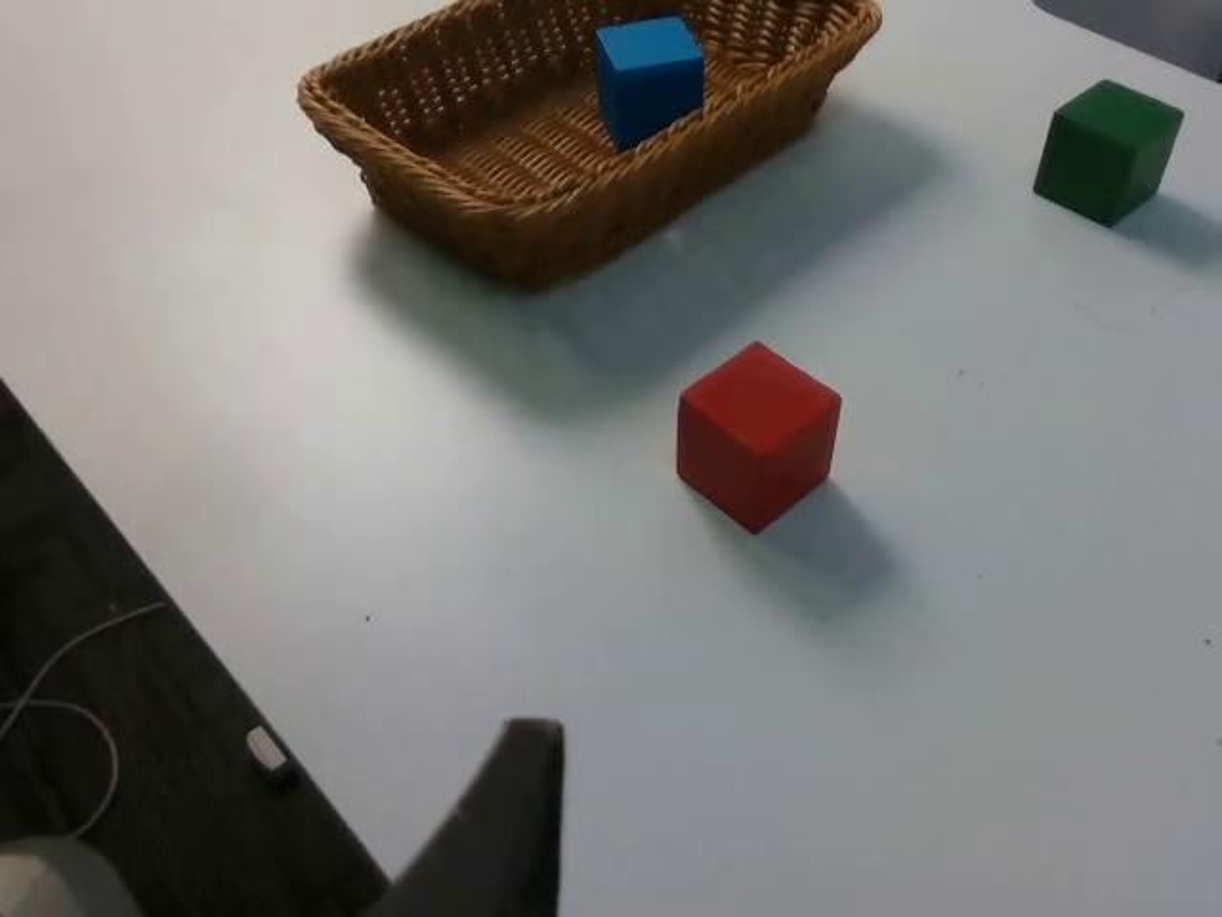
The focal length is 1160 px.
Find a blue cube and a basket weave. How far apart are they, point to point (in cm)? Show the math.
Blue cube: at (652, 62), depth ≈ 63.5 cm
Basket weave: at (464, 113), depth ≈ 69.5 cm
Gap in the image plane ≈ 10.9 cm
Depth gap = 69.5 − 63.5 = 6.0 cm
Straight-line distance = √(gap in the image plane² + depth gap²) = √(10.9² + 6.0²) = 12.4 cm
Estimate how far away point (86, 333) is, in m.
0.60
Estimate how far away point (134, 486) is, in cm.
52.8
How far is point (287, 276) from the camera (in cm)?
62.6
